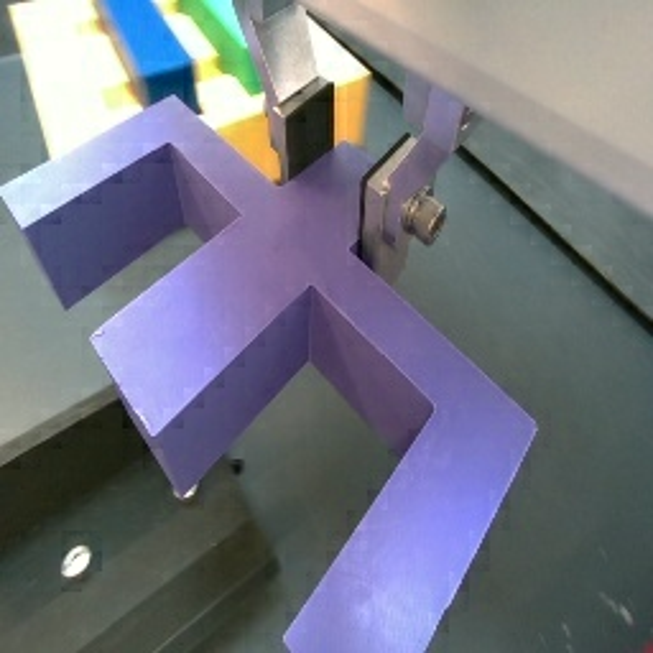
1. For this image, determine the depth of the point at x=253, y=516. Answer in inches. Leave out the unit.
7.8
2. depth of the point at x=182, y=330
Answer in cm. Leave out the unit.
11.0
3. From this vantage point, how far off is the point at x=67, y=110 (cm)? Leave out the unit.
27.4
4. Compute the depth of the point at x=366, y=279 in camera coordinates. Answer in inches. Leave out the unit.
4.8
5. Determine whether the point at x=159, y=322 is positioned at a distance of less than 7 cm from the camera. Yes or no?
no
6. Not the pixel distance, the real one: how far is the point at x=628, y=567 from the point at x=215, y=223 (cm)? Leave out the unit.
22.9
